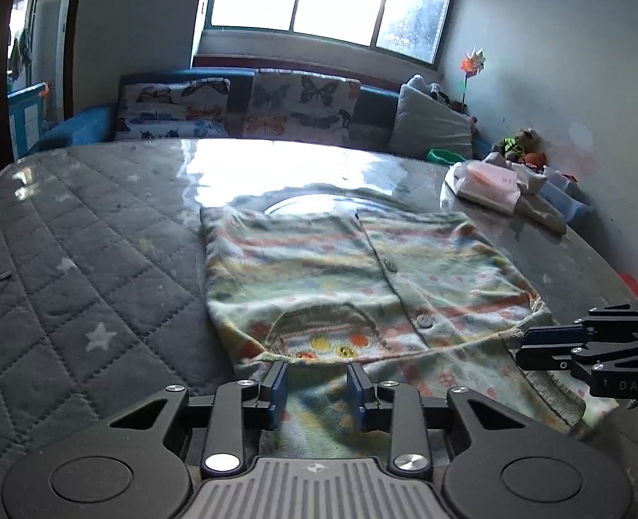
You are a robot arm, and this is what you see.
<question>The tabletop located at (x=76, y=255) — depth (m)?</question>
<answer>Depth: 0.235m.</answer>
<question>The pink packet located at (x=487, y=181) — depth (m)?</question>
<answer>Depth: 0.503m.</answer>
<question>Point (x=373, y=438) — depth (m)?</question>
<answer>Depth: 0.150m.</answer>
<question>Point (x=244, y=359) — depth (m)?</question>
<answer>Depth: 0.176m.</answer>
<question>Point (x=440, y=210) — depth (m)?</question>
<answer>Depth: 0.450m.</answer>
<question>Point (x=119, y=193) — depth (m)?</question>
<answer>Depth: 0.334m.</answer>
